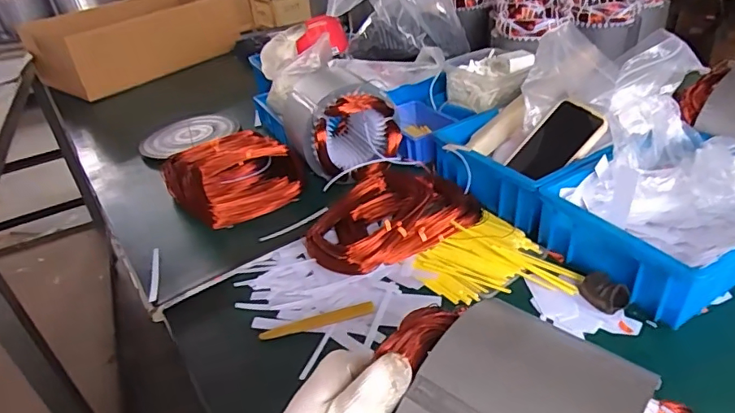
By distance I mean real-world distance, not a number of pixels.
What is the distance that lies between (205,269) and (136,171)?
0.39 meters

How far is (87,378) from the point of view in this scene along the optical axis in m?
1.28

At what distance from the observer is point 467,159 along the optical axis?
69.1 cm

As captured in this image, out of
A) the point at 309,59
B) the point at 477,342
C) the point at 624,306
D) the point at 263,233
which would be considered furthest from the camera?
the point at 309,59

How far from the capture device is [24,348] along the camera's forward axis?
0.78 m

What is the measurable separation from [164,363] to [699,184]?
4.776ft

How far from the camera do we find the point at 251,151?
2.545 ft

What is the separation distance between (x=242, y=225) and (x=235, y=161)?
0.365 ft

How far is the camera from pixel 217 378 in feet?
1.78

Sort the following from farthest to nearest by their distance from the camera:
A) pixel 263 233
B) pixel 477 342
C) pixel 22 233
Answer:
pixel 22 233, pixel 263 233, pixel 477 342

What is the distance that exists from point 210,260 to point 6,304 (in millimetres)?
340

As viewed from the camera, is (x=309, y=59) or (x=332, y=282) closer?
(x=332, y=282)

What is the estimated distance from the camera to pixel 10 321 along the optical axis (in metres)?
0.76

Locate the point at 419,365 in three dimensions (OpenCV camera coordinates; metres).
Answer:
(0.028, 0.087, 0.273)

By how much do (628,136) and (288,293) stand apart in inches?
18.54

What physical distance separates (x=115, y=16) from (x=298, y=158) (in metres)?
0.93

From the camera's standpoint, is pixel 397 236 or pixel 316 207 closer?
pixel 397 236

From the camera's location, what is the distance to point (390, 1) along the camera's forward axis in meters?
0.99

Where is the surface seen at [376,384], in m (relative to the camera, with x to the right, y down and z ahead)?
(0.005, 0.095, 0.267)

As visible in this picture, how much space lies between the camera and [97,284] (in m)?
1.60

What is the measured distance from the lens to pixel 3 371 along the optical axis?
1.34 m

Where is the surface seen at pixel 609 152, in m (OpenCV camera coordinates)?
(0.312, -0.070, 0.644)
